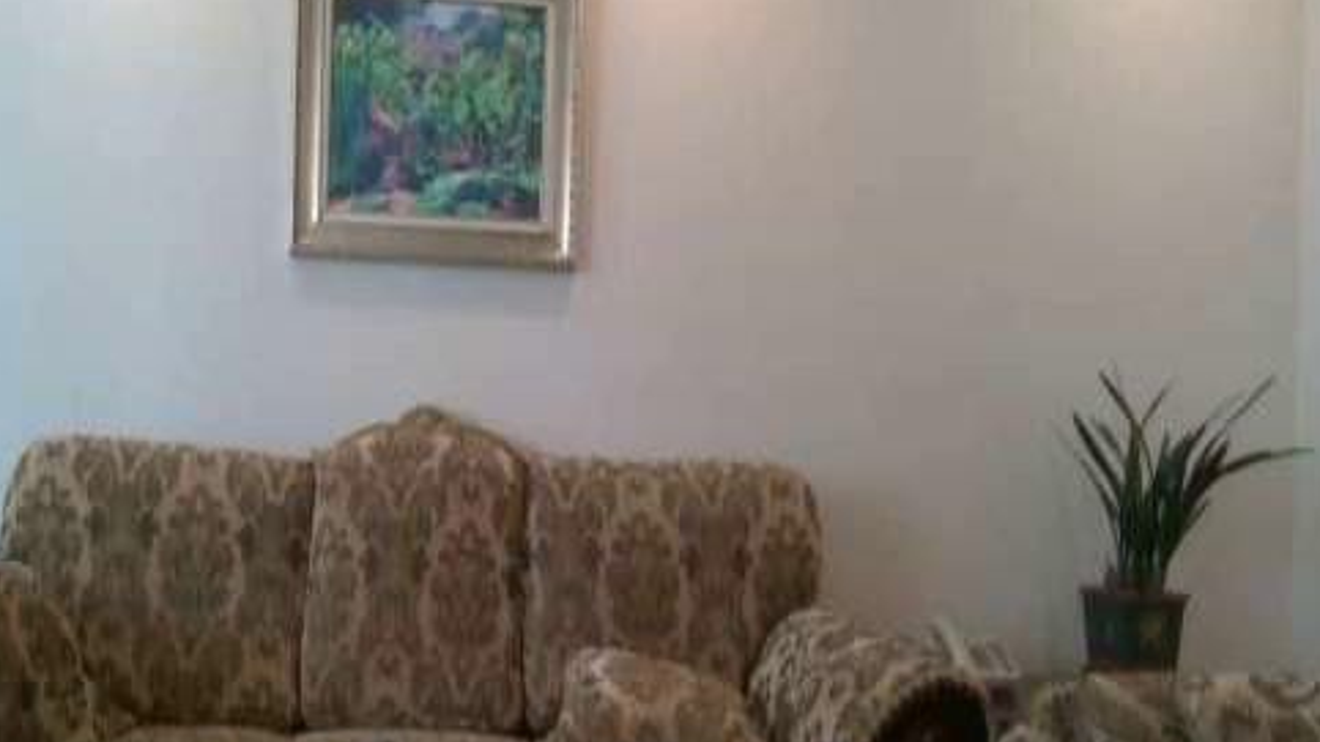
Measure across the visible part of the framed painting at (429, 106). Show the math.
Real size ≈ 76.5 cm
Edges: (299, 100), (575, 114)
Size in pixels = √((575 − 299)² + (114 − 100)²) = 276 px
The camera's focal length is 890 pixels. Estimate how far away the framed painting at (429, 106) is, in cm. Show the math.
Depth = focal length × real size ÷ size in pixels = 890 × 76.5 ÷ 276 = 246.7 cm
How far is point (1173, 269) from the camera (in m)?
2.594
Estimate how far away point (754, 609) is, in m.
2.190
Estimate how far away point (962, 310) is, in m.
2.561
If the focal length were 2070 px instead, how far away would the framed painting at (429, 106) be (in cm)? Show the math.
Depth = focal length × real size ÷ size in pixels = 2070 × 76.5 ÷ 276 = 573.8 cm
